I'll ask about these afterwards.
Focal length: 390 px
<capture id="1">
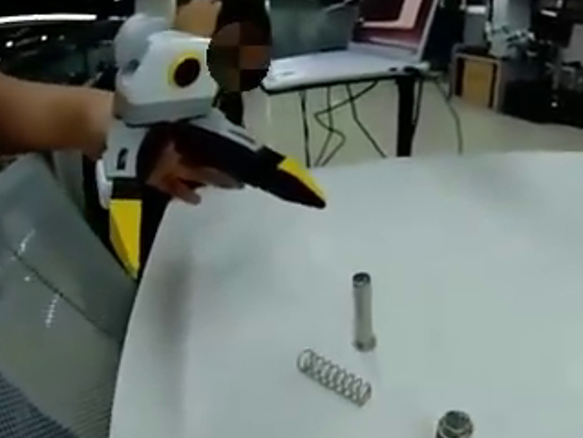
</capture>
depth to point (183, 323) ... 12.3 inches.
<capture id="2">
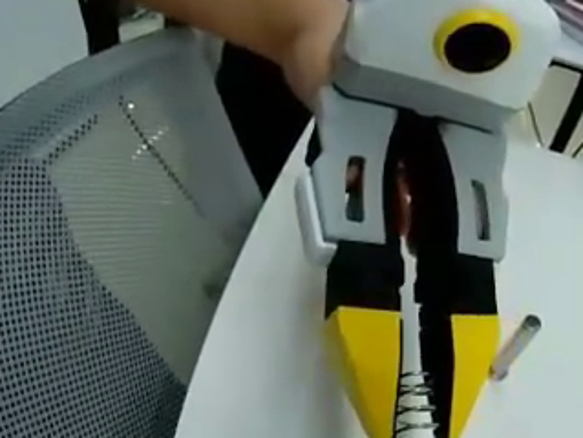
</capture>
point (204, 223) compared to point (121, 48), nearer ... Point (121, 48).
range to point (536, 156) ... 18.2 inches.
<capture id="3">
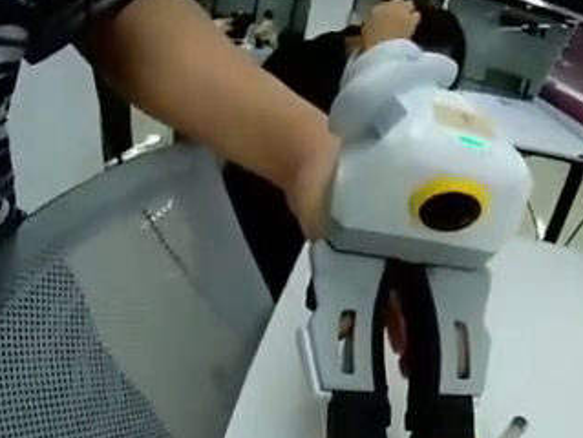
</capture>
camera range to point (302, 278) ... 16.4 inches.
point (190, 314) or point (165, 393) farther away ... Point (190, 314).
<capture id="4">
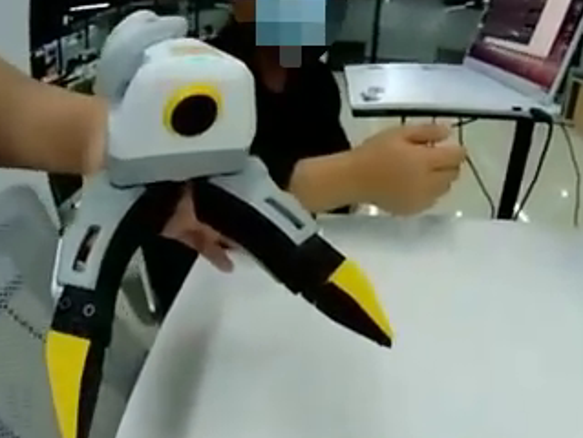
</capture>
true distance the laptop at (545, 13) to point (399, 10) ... 201.0 inches.
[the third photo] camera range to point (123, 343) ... 9.2 inches.
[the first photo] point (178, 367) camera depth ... 10.5 inches.
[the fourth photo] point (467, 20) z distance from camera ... 176.1 inches.
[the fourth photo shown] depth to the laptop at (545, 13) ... 16.5 inches.
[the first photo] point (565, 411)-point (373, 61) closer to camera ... Point (565, 411).
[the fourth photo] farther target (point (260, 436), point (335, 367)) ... Point (335, 367).
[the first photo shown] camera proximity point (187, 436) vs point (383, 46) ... Point (187, 436).
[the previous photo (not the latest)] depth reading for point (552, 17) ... 164.4 inches.
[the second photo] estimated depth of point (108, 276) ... 8.7 inches.
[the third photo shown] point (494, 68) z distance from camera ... 185.8 inches.
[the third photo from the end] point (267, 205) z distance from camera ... 13.9 inches.
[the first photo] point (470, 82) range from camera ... 180.5 inches.
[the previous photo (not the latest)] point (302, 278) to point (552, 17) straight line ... 237.6 inches.
